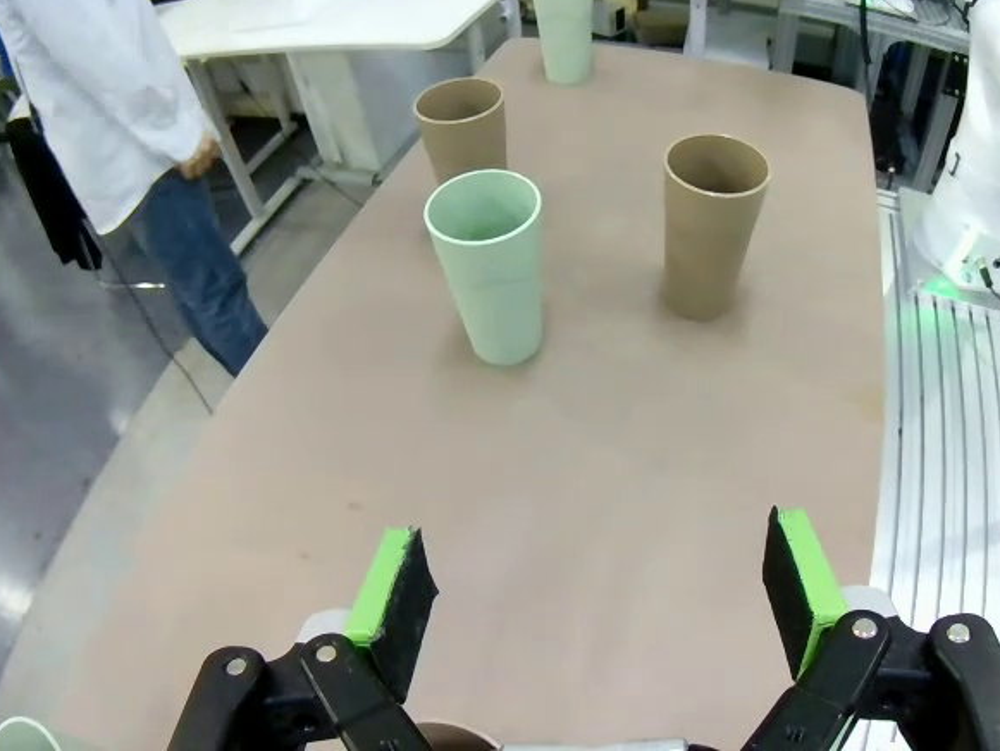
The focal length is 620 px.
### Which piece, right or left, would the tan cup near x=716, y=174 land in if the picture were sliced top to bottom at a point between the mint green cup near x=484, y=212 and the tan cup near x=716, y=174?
right

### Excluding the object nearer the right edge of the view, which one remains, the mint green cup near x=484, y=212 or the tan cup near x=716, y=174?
the mint green cup

